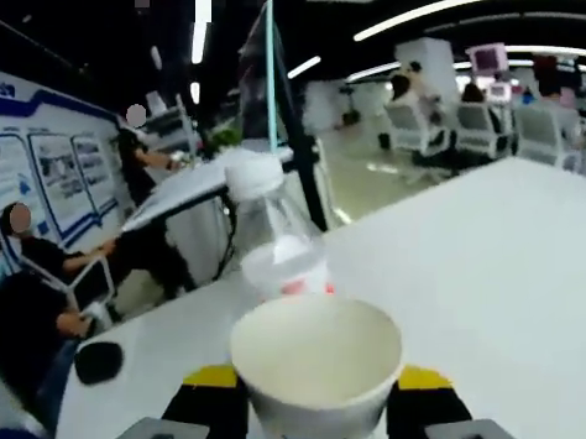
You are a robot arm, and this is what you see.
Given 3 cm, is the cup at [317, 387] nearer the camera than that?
nope

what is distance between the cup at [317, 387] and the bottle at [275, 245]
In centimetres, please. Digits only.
8.9

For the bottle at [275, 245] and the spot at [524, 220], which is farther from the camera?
spot at [524, 220]

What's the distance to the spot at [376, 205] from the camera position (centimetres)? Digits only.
239.9

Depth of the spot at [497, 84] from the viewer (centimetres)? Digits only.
202.9

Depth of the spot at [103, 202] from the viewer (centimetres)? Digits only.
295.2

